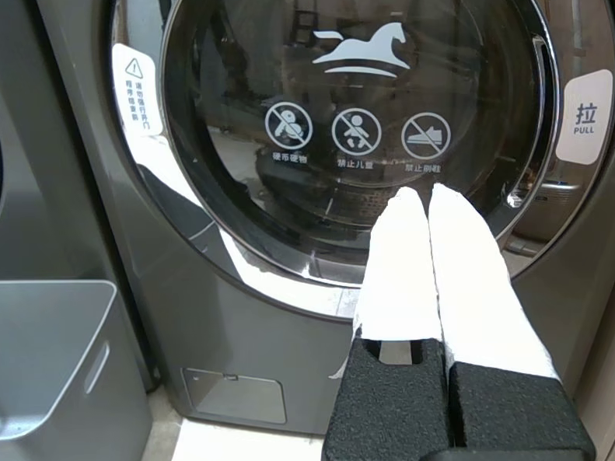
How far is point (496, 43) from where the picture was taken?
0.47 m

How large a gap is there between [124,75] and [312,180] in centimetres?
22.7

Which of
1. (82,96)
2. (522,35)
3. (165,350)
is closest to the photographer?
(522,35)

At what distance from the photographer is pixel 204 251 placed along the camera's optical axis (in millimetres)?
671

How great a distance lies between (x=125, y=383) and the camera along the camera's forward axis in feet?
2.60

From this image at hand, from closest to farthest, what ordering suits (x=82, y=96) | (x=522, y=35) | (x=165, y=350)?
1. (x=522, y=35)
2. (x=82, y=96)
3. (x=165, y=350)

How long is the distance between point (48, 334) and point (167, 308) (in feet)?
0.71

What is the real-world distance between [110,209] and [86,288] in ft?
0.51

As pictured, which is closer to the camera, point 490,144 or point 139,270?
point 490,144

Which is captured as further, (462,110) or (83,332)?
(83,332)

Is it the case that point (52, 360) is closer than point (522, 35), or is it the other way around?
point (522, 35)

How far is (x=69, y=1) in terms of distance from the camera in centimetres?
54.0

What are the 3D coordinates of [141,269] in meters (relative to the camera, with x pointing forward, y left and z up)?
(0.743, 0.228, -0.054)

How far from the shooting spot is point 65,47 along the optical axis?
1.879ft

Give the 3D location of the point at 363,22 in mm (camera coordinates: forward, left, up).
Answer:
(491, -55, 205)

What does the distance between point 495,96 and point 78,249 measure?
0.61 m

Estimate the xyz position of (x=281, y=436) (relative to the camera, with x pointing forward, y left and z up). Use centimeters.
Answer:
(88.3, 4.3, -35.5)

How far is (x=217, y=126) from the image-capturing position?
581 mm

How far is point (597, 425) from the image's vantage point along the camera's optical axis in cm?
73.6

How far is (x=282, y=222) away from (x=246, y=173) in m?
0.07

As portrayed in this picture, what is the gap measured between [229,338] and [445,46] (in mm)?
511

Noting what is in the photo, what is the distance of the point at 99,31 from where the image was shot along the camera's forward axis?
0.55 m

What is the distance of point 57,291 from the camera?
2.615 feet
